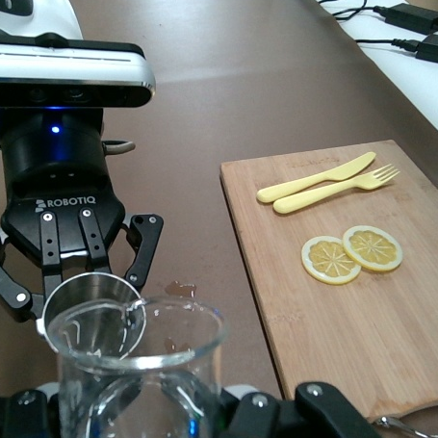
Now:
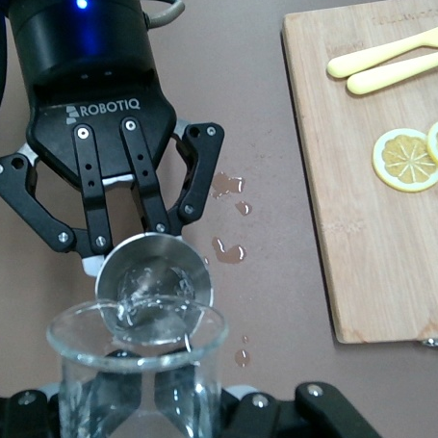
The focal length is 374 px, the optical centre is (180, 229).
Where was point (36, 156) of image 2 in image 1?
[6, 236]
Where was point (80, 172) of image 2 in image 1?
[42, 246]
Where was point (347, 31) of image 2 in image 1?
[269, 172]
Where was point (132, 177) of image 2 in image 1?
[86, 253]
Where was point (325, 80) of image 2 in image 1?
[256, 205]
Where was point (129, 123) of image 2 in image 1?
[86, 211]
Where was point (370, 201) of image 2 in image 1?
[305, 294]
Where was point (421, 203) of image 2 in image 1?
[348, 293]
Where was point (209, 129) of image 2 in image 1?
[151, 218]
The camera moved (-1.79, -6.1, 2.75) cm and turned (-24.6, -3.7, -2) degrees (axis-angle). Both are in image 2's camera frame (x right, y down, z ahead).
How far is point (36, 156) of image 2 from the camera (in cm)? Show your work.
Match in image 1: (6, 236)
Lens distortion: small
Without the rotation = (6, 236) rotated by (24.6, 3.7, 2) degrees = (23, 62)
Disparity in y = 62 − 156 = -94 px
Pixels from centre = 62 − 229 = -167 px
Depth = (focal length × move down − pixels from centre × move ahead) / disparity = (374 × (-6.1) − (-167) × 2.75) / (-94) = (-2281.4 − (-459.25)) / (-94) = -1822.15 / (-94) = 19.4 cm
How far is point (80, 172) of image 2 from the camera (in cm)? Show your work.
Match in image 1: (42, 246)
Lens distortion: small
Without the rotation = (42, 246) rotated by (24.6, 3.7, 2) degrees = (62, 75)
Disparity in y = 75 − 172 = -97 px
Pixels from centre = 75 − 229 = -154 px
Depth = (focal length × move down − pixels from centre × move ahead) / disparity = (374 × (-6.1) − (-154) × 2.75) / (-97) = (-2281.4 − (-423.5)) / (-97) = -1857.9 / (-97) = 19.2 cm
